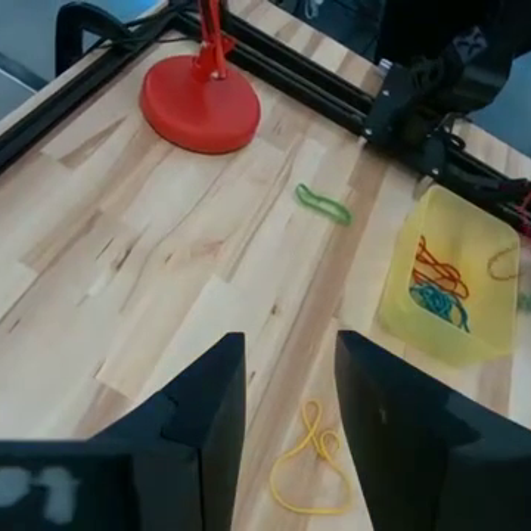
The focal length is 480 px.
Do you know how wide the yellow translucent bin is?
a. 6.6 cm
b. 3.0 cm
c. 14.3 cm
d. 1.4 cm
c.
Depth estimate for the yellow translucent bin, please.
a. 29.1 cm
b. 62.8 cm
b.
